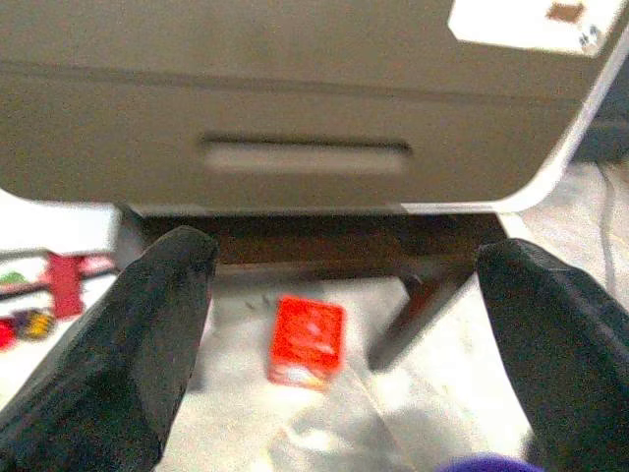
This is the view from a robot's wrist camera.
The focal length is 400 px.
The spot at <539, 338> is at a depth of 7.7 cm.
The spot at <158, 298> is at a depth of 6.8 cm.
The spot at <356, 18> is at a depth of 20.3 cm.
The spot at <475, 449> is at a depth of 70.5 cm.
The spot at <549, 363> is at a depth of 7.3 cm.
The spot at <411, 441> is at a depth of 69.2 cm.
